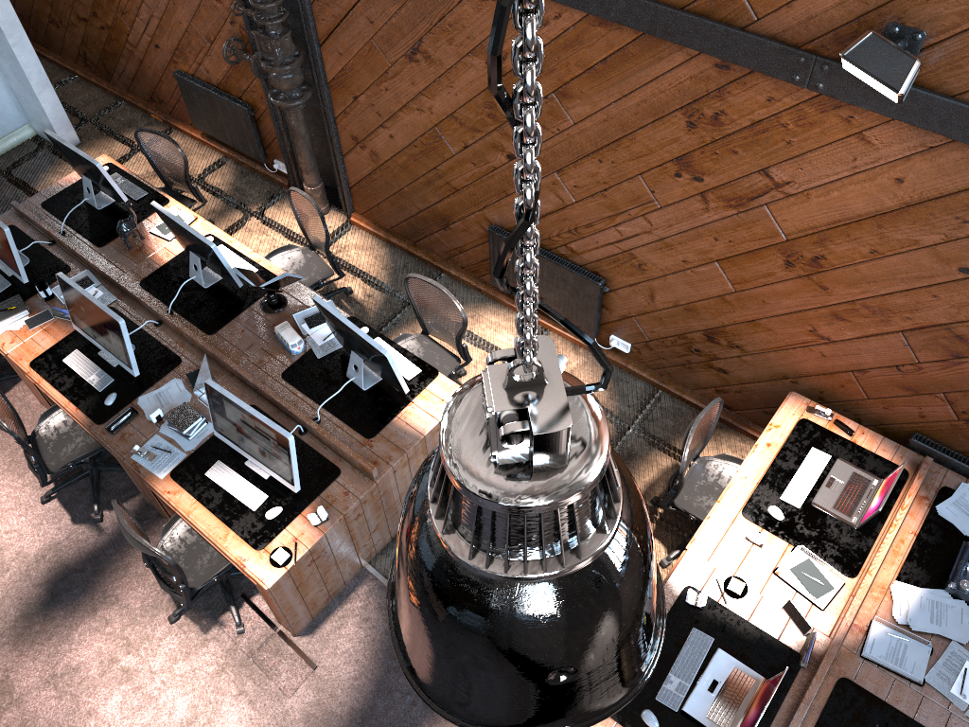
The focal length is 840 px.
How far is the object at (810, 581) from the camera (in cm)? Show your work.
Edge pixels: (785, 556), (835, 595)
True size: about 34.6 cm
Size in the image = sqrt((835 - 785)^2 + (595 - 556)^2) = 63 px
Depth = focal length * true size / size in the image = 840 * 34.6 / 63 = 461.3 cm
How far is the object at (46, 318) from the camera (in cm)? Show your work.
Edge pixels: (25, 321), (68, 312)
True size: about 31.5 cm
Size in the image = sqrt((68 - 25)^2 + (321 - 312)^2) = 44 px
Depth = focal length * true size / size in the image = 840 * 31.5 / 44 = 601.4 cm
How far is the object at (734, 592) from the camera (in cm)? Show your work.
Edge pixels: (720, 589), (748, 589)
True size: about 15.2 cm
Size in the image = 748 - 720 = 28 px
Depth = focal length * true size / size in the image = 840 * 15.2 / 28 = 456.0 cm
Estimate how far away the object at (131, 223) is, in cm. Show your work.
Edge pixels: (127, 204), (142, 240)
True size: about 30.0 cm
Size in the image = sqrt((142 - 127)^2 + (240 - 204)^2) = 39 px
Depth = focal length * true size / size in the image = 840 * 30.0 / 39 = 646.2 cm
